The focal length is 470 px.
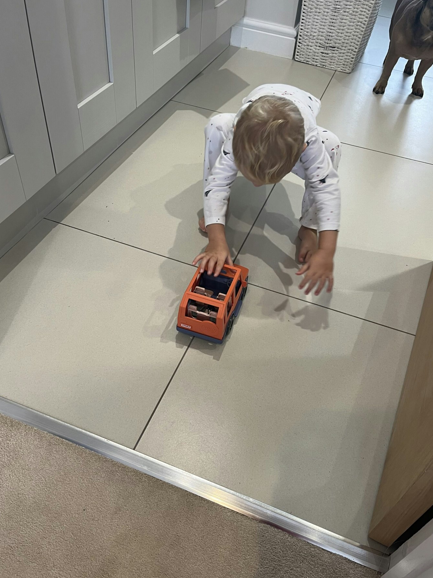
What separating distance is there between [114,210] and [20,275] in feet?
1.05

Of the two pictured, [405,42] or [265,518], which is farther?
[405,42]

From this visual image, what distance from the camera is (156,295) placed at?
1087 millimetres

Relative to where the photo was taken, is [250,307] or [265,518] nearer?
[265,518]

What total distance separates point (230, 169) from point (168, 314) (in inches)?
14.0

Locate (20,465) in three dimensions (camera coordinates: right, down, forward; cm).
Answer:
(-34, 30, 81)

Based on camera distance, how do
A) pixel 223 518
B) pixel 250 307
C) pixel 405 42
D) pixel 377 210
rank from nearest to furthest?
pixel 223 518
pixel 250 307
pixel 377 210
pixel 405 42

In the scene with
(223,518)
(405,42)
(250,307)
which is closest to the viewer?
(223,518)

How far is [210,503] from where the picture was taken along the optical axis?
0.79m

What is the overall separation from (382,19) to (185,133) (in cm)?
172

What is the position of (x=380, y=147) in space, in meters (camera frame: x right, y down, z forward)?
(0.57, -0.49, 1.61)

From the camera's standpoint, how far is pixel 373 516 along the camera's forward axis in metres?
0.78

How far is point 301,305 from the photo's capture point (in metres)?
1.10

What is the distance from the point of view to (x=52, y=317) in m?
1.02

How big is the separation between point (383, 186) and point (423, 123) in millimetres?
502

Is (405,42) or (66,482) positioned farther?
(405,42)

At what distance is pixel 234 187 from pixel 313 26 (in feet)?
3.45

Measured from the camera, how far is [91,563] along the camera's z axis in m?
0.72

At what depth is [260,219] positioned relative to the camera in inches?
51.5

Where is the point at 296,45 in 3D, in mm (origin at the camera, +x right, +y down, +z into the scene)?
(360, -1086, 2076)

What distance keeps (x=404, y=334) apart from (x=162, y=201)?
73 centimetres

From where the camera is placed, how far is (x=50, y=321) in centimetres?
101

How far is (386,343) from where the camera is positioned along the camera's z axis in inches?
40.9
